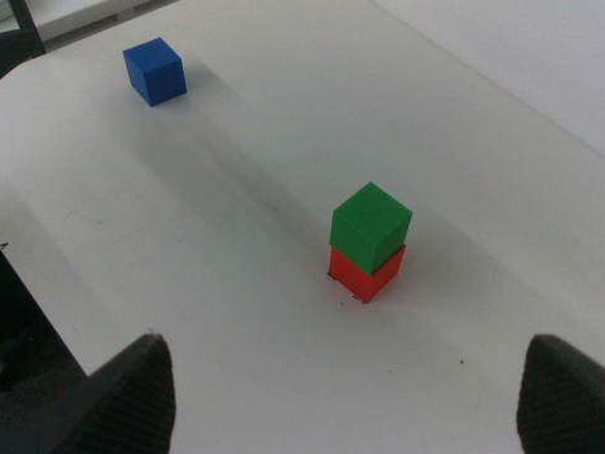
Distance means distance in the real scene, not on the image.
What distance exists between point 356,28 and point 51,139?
1.372ft

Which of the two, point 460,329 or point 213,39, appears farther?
point 213,39

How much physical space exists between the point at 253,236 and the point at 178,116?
19.3 cm

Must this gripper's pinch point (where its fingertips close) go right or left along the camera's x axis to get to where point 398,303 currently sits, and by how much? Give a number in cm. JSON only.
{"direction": "right", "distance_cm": 8.3}

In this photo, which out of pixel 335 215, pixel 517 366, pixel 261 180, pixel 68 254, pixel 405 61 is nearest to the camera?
pixel 335 215

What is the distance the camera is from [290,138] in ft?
2.18

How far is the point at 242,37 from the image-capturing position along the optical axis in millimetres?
763

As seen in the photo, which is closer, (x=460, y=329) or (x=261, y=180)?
(x=460, y=329)

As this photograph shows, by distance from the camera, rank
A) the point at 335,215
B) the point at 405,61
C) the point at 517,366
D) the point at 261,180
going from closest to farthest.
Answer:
1. the point at 335,215
2. the point at 517,366
3. the point at 261,180
4. the point at 405,61

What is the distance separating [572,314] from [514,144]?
0.725 feet

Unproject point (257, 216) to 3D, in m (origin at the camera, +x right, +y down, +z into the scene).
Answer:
(-0.047, -0.011, 0.598)

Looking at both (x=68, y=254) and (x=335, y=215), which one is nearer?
(x=335, y=215)

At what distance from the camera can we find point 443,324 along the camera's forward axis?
53.4 centimetres

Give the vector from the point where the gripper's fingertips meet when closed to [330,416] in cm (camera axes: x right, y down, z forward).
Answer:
(1.4, 12.9, 36.4)

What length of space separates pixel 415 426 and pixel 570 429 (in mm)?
407

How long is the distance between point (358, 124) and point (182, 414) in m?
0.38

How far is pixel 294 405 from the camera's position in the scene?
487mm

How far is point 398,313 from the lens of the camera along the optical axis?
0.54 metres

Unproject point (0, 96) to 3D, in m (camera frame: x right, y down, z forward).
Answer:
(-0.356, -0.154, 0.686)

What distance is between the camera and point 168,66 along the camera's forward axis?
66.1 centimetres

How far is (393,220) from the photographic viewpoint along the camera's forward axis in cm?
47.2

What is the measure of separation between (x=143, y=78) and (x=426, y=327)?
41.8 cm

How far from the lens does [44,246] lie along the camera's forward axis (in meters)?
0.57

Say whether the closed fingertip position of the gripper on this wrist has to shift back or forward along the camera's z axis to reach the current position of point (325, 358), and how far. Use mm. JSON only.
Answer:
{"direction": "forward", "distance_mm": 392}

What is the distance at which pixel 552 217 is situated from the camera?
0.61 meters

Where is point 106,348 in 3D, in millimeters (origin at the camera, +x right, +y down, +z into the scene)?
(-173, 108, 511)

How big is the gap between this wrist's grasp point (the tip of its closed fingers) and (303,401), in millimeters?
388
